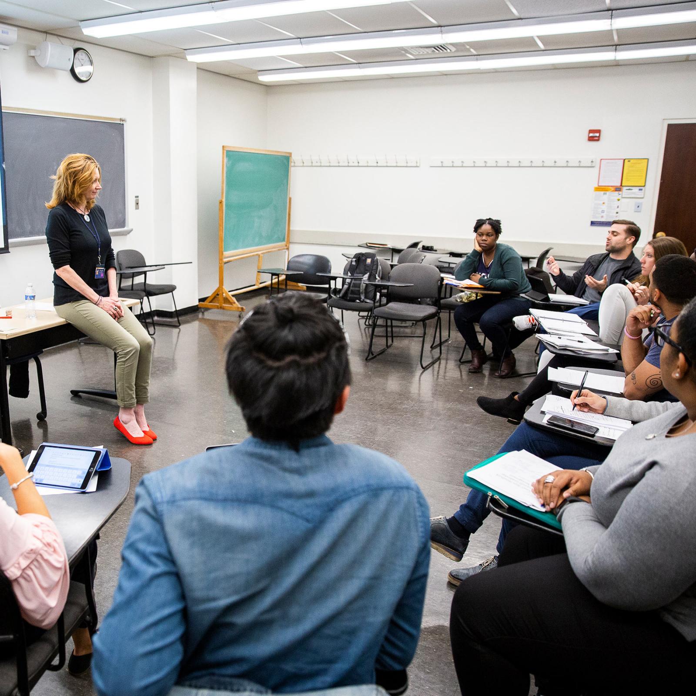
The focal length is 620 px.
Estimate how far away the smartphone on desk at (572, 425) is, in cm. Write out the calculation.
Endpoints: (547, 418), (597, 433)
Real size ≈ 16.7 cm
Size in pixels = √((597 − 547)² + (433 − 418)²) = 52 px
Depth = focal length × real size / size in pixels = 620 × 16.7 / 52 = 199.1 cm
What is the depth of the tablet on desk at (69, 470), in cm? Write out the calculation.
Endpoints: (31, 462), (95, 470)
Real size ≈ 17.7 cm
Size in pixels = √((95 − 31)² + (470 − 462)²) = 64 px
Depth = focal length × real size / size in pixels = 620 × 17.7 / 64 = 171.5 cm
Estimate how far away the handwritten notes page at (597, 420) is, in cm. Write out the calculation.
Endpoints: (542, 406), (630, 427)
Real size ≈ 30.8 cm
Size in pixels = √((630 − 542)² + (427 − 406)²) = 90 px
Depth = focal length × real size / size in pixels = 620 × 30.8 / 90 = 212.2 cm
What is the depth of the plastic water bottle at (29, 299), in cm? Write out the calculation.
Endpoints: (29, 284), (30, 319)
Real size ≈ 20.9 cm
Size in pixels = √((30 − 29)² + (319 − 284)²) = 35 px
Depth = focal length × real size / size in pixels = 620 × 20.9 / 35 = 370.2 cm
